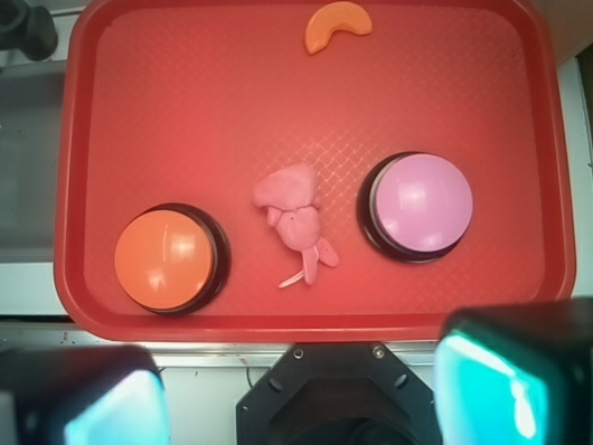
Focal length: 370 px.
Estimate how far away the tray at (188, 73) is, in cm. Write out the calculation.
Physical span ≈ 41.0 cm
Edge pixels: (59, 161), (565, 156)
Span in pixels = √((565 - 59)² + (161 - 156)²) = 506 px
Depth = focal length · physical span / span in pixels = 370 · 41.0 / 506 = 30.0 cm
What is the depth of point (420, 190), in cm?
26.4
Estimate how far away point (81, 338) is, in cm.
29.0
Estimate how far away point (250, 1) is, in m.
0.31
